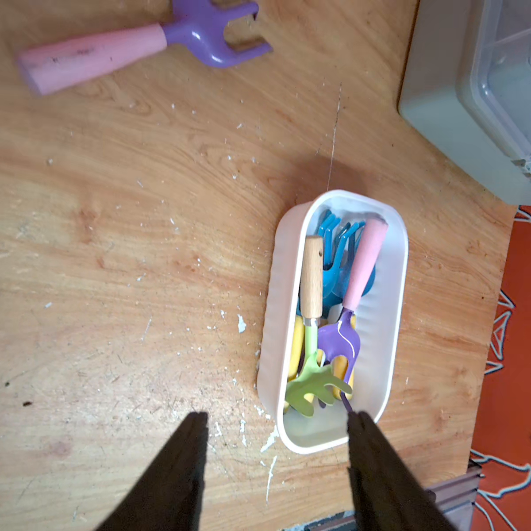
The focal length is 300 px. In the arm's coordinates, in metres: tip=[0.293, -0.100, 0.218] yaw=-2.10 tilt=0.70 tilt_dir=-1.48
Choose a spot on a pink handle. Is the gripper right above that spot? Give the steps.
Pink handle: at (60, 65)
Spot straight below the gripper: (144, 302)
Offset right in the picture ≈ -0.052 m
Offset up in the picture ≈ 0.163 m
Picture right, in the arm's axes = (cos(yaw), sin(yaw)) = (cos(-2.10), sin(-2.10)) = (-0.505, -0.863)
Picture up, in the arm's axes = (-sin(yaw), cos(yaw)) = (0.863, -0.505)
Move = offset right × picture right + offset up × picture up = -0.052 × (-0.505, -0.863) + 0.163 × (0.863, -0.505) = (0.167, -0.037) m
Goal = tip + move = (0.293, -0.100) + (0.167, -0.037) = (0.460, -0.137) m
Length of the move = √(0.167² + (-0.037)²) = 0.171 m
Lined up (within 0.02 m)? 0.171 ≥ 0.02, so no
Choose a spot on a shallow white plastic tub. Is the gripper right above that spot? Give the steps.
Shallow white plastic tub: at (309, 436)
Spot straight below the gripper: (144, 302)
Offset right in the picture ≈ 0.143 m
Offset up in the picture ≈ -0.141 m
Picture right, in the arm's axes = (cos(yaw), sin(yaw)) = (cos(-2.10), sin(-2.10)) = (-0.505, -0.863)
Picture up, in the arm's axes = (-sin(yaw), cos(yaw)) = (0.863, -0.505)
Move = offset right × picture right + offset up × picture up = 0.143 × (-0.505, -0.863) + (-0.141) × (0.863, -0.505) = (-0.194, -0.052) m
Goal = tip + move = (0.293, -0.100) + (-0.194, -0.052) = (0.099, -0.152) m
Length of the move = √((-0.194)² + (-0.052)²) = 0.201 m
Lined up (within 0.02 m)? 0.201 ≥ 0.02, so no
